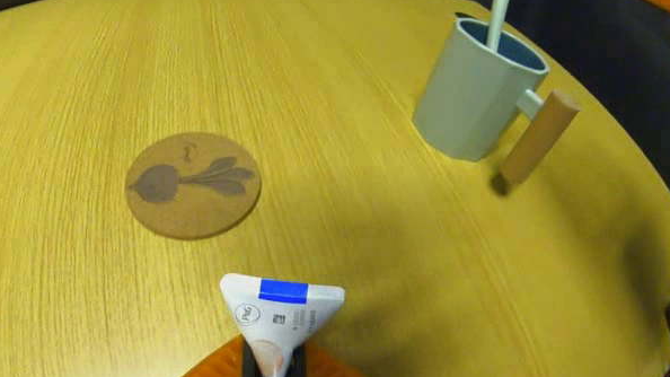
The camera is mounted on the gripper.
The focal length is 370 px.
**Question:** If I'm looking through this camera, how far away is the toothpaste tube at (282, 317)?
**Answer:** 12.7 centimeters

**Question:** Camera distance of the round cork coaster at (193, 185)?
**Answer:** 20.9 centimeters

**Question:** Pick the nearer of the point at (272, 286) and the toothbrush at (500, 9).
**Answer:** The point at (272, 286)

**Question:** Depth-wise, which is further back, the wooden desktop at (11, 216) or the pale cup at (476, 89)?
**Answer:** The pale cup

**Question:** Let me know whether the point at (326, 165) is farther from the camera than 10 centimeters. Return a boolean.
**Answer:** True

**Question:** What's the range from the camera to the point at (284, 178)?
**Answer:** 23.2 centimeters

